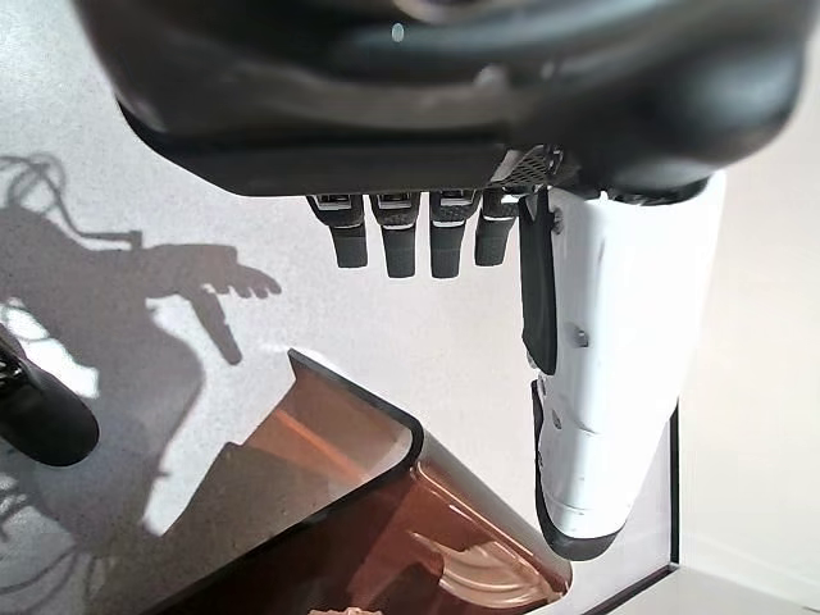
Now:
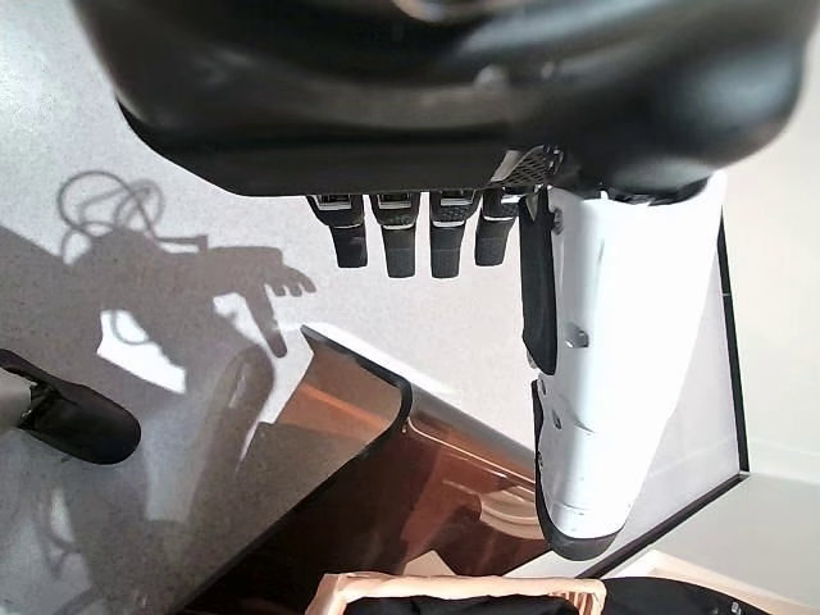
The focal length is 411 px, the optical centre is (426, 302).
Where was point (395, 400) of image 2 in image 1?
[403, 438]
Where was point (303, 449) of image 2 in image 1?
[264, 478]
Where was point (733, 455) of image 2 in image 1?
[666, 545]
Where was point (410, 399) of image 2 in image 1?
[421, 438]
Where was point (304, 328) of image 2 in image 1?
[292, 351]
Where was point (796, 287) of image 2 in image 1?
[736, 390]
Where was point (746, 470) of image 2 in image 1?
[676, 562]
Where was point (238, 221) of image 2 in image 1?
[250, 235]
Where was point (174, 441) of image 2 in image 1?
[134, 450]
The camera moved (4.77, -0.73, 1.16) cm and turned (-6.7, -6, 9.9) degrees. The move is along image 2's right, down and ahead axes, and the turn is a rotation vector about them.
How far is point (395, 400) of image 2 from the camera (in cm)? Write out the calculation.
In image 1: (403, 438)
Lens distortion: small
With the camera's turn undone = (403, 438) rotated by (6.7, 6, -9.9) degrees = (465, 385)
Parallax in x = 465 - 395 = 70 px
Pixels from centre = 465 - 426 = 39 px
Depth = (focal length * move right - pixels from centre * move ahead) / parallax = (411 * 4.77 - 39 * 1.16) / 70 = (1960.47 - 45.24) / 70 = 1915.23 / 70 = 27.4 cm
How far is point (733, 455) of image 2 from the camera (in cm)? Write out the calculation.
In image 1: (666, 545)
Lens distortion: small
With the camera's turn undone = (666, 545) rotated by (6.7, 6, -9.9) degrees = (748, 451)
Parallax in x = 748 - 733 = 15 px
Pixels from centre = 748 - 426 = 322 px
Depth = (focal length * move right - pixels from centre * move ahead) / parallax = (411 * 4.77 - 322 * 1.16) / 15 = (1960.47 - 373.52) / 15 = 1586.95 / 15 = 105.8 cm
